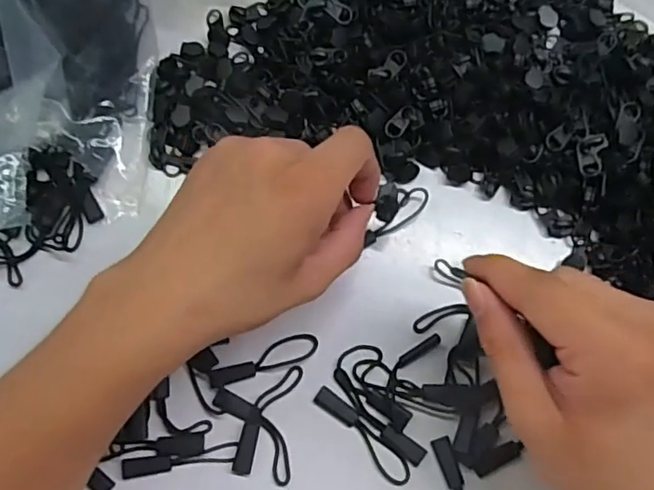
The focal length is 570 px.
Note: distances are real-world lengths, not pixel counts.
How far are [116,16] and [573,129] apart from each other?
0.26m

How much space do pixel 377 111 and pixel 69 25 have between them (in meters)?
0.17

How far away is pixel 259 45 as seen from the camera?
13.33 inches

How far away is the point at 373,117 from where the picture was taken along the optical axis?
0.31m

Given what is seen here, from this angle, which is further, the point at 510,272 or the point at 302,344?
the point at 302,344

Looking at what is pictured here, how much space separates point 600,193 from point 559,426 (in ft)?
0.47

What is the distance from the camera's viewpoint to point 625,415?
186 millimetres

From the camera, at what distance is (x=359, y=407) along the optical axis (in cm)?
29.1

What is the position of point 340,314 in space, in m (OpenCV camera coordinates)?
(0.007, 0.037, 0.304)

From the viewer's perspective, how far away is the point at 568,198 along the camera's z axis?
12.02 inches

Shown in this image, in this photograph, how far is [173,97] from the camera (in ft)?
1.07

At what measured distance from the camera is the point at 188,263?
0.744 ft

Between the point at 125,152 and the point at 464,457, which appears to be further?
the point at 125,152

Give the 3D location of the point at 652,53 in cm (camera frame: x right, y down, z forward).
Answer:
(18.6, -10.9, 32.5)

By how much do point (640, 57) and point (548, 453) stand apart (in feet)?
0.77

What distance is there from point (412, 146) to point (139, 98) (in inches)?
6.21

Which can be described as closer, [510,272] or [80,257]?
[510,272]

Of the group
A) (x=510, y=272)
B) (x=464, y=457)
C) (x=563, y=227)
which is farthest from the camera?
(x=563, y=227)

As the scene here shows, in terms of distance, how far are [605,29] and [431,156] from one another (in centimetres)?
12.8

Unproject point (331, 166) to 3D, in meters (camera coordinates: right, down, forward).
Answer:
(0.002, -0.032, 0.236)

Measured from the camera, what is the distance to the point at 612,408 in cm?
18.8

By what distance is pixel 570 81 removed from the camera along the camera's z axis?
1.022 ft

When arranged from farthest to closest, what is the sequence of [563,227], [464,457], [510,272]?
[563,227] > [464,457] > [510,272]
